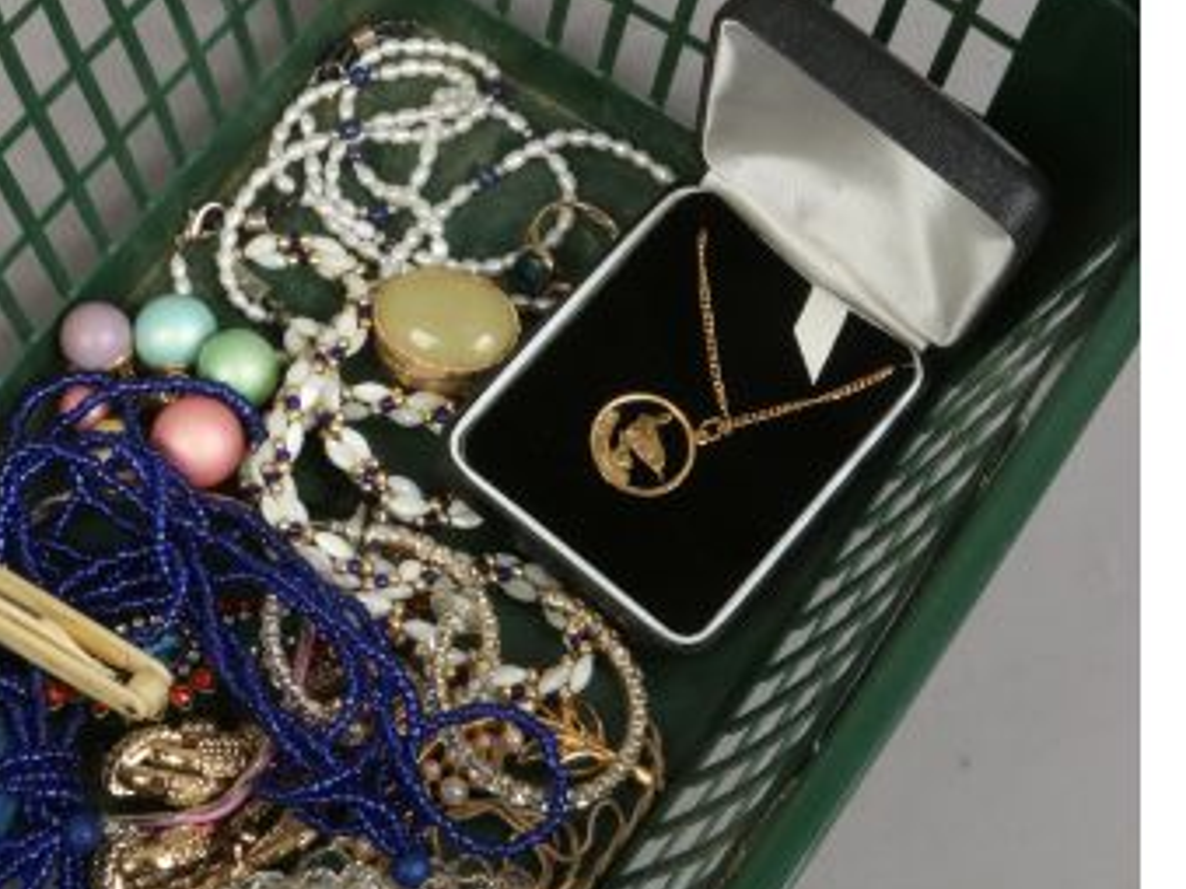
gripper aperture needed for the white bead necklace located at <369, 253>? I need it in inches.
approx. 3.3 inches
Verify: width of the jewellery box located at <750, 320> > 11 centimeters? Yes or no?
no
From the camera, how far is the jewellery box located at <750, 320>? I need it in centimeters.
approx. 56.6 centimeters
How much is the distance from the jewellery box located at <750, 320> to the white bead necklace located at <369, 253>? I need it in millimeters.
approx. 85 millimeters
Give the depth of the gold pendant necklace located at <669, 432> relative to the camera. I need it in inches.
approx. 22.0 inches
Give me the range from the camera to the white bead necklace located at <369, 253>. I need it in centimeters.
approx. 57.9 centimeters
